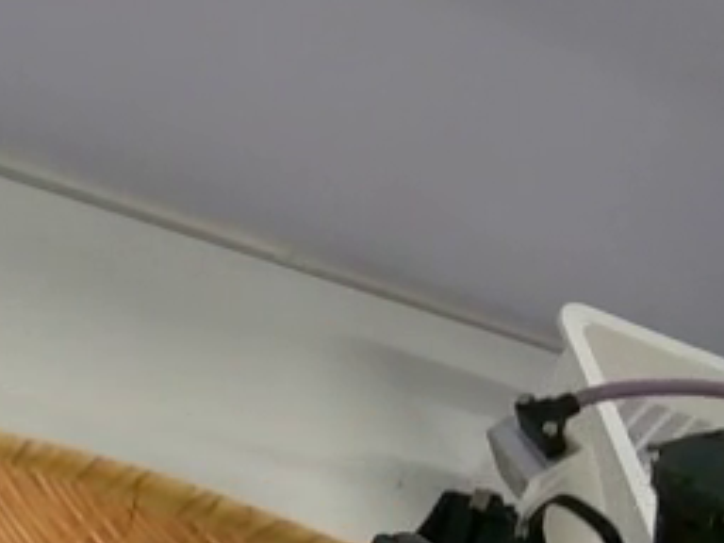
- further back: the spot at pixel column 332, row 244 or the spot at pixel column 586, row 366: the spot at pixel column 332, row 244
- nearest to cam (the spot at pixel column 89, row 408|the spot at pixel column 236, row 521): the spot at pixel column 236, row 521
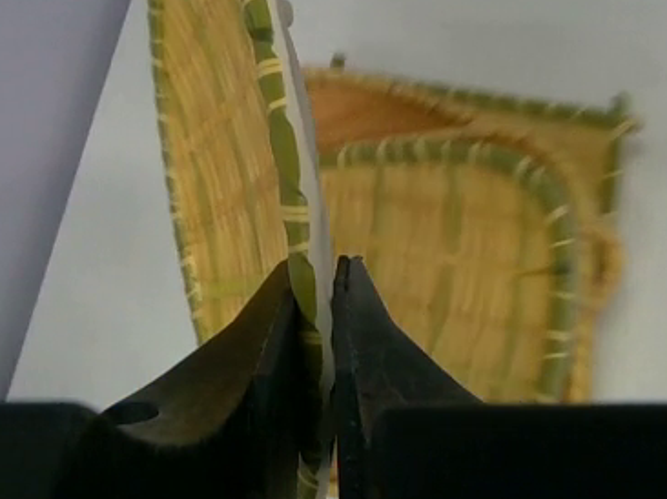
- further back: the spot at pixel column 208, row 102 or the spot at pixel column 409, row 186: the spot at pixel column 409, row 186
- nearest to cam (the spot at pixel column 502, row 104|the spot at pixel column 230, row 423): the spot at pixel column 230, row 423
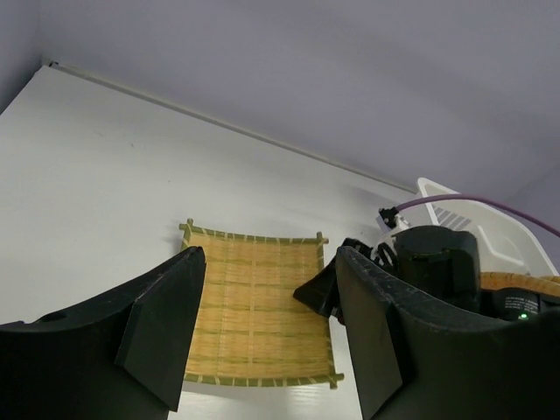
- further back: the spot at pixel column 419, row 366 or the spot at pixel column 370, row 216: the spot at pixel column 370, row 216
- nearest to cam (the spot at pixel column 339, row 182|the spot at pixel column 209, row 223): the spot at pixel column 209, row 223
